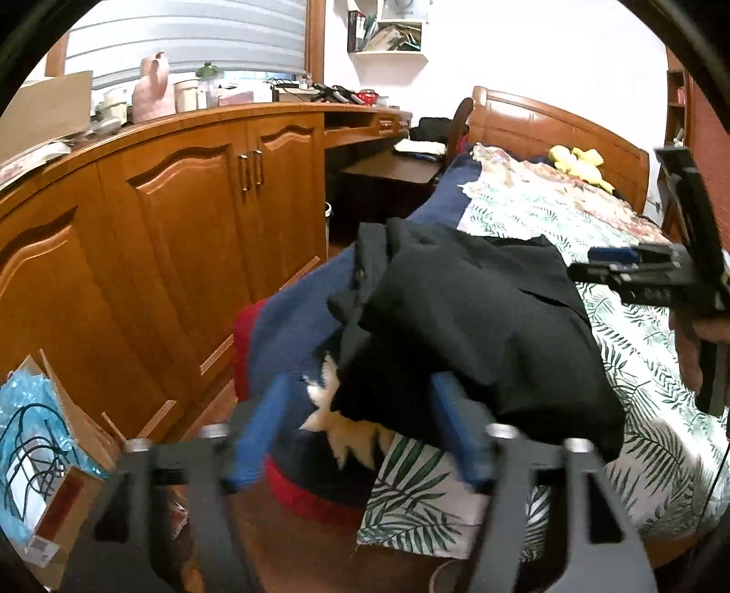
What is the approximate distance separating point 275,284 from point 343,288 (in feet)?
2.220

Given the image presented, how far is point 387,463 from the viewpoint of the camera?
17.5cm

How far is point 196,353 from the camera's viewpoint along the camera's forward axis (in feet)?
2.095

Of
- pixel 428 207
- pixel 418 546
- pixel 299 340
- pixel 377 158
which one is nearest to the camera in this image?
pixel 418 546

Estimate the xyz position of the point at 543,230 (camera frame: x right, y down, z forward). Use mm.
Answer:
(429, -182, 539)

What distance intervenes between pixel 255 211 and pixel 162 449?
0.733 metres

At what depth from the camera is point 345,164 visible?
4.092 ft

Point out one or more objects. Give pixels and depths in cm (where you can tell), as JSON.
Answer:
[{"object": "navy blanket", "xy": [297, 329], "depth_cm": 25.7}, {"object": "large black garment", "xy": [479, 319]}, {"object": "yellow plush", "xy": [580, 160], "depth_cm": 116.0}]

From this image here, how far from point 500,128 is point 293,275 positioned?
5.292ft

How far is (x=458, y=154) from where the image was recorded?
3.625ft

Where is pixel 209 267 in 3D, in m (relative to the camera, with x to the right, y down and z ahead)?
(-0.361, -0.097, 0.609)

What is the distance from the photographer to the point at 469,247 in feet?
0.874

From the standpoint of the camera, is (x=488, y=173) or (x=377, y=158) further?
(x=377, y=158)

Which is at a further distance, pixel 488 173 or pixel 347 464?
pixel 488 173

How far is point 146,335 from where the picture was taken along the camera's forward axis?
481 mm

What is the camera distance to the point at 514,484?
51 millimetres

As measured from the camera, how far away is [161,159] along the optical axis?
0.384 metres

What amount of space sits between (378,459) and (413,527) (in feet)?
0.209
